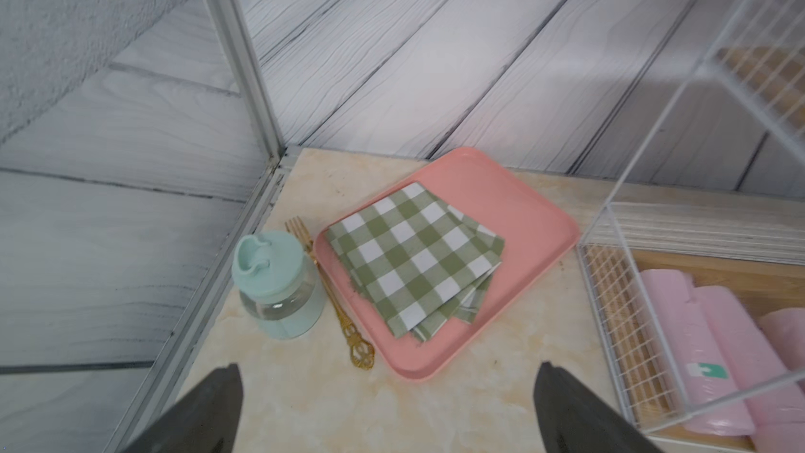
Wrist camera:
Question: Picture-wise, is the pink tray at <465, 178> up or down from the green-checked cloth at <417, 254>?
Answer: Up.

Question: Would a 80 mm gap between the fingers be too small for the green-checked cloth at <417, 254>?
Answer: Yes.

